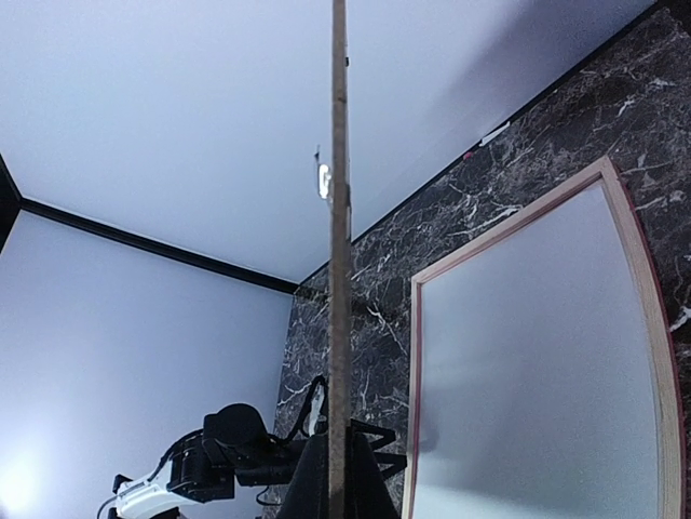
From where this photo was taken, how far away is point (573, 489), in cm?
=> Close to 23.3 centimetres.
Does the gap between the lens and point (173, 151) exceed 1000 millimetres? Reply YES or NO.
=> NO
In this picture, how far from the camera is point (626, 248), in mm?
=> 260 millimetres, roughly.
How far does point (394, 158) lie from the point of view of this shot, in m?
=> 0.611 metres from the camera.
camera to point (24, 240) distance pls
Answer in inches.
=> The depth is 33.1 inches.
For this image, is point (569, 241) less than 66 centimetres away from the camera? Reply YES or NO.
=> YES
